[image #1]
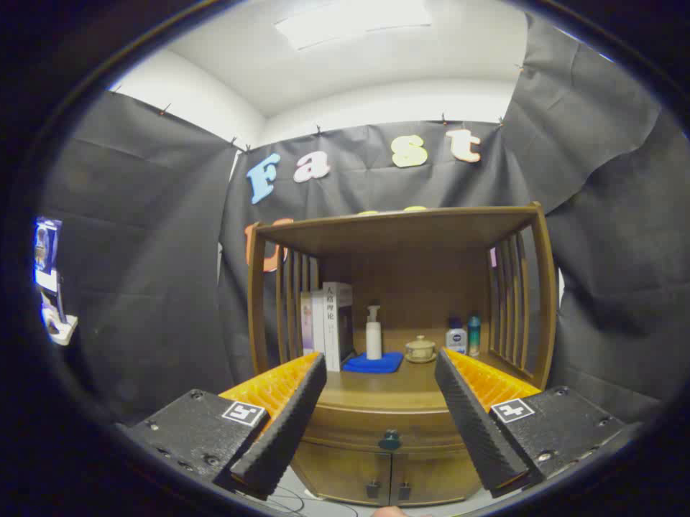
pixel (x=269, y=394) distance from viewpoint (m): 0.089
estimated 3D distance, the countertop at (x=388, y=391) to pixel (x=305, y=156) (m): 1.404
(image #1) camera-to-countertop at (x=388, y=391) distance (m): 0.389
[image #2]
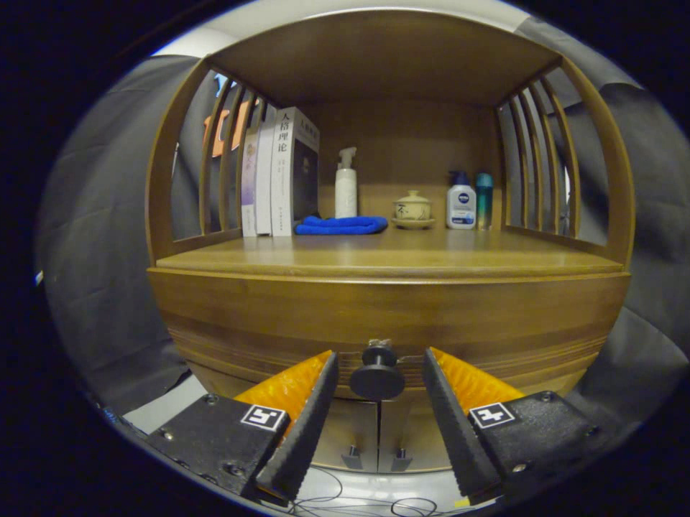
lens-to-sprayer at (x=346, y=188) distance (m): 0.446
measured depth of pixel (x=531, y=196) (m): 0.307
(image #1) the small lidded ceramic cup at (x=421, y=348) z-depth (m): 0.552
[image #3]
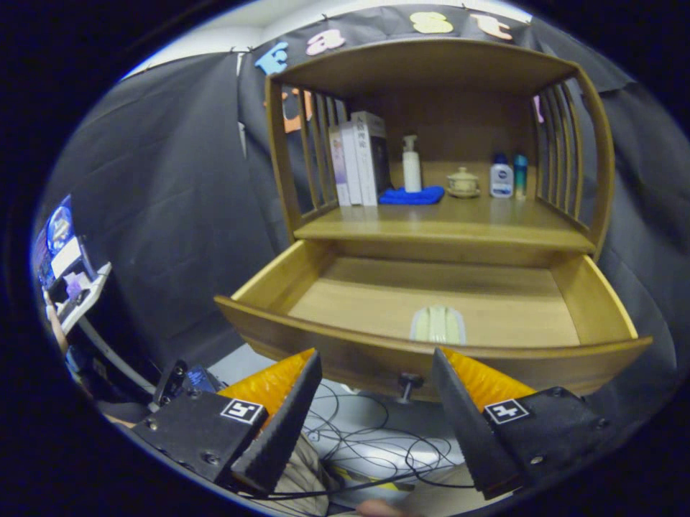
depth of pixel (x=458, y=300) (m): 0.345
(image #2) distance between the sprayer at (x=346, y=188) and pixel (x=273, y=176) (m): 0.153
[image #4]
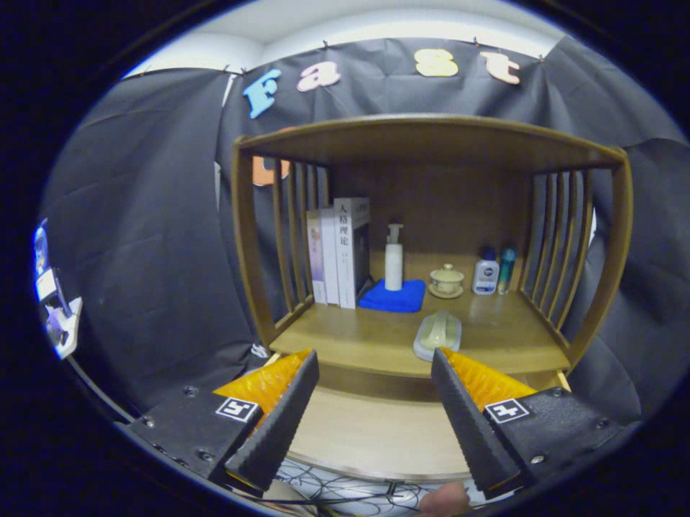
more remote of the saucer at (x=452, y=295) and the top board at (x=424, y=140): saucer
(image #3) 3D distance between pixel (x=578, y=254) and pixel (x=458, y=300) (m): 0.243
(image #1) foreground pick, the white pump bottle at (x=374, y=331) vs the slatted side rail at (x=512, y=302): slatted side rail
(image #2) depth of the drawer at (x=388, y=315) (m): 0.160
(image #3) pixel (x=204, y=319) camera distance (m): 1.043
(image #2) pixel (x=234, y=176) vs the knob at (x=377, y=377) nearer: knob at (x=377, y=377)
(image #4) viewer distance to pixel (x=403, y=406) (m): 0.317
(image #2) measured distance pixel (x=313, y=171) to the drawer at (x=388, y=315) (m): 0.410
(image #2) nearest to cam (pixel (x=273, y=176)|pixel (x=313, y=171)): pixel (x=273, y=176)
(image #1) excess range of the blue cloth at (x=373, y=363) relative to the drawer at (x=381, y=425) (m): 0.253
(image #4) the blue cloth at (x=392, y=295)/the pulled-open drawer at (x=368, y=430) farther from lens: blue cloth
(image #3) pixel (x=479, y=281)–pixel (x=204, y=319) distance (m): 1.272
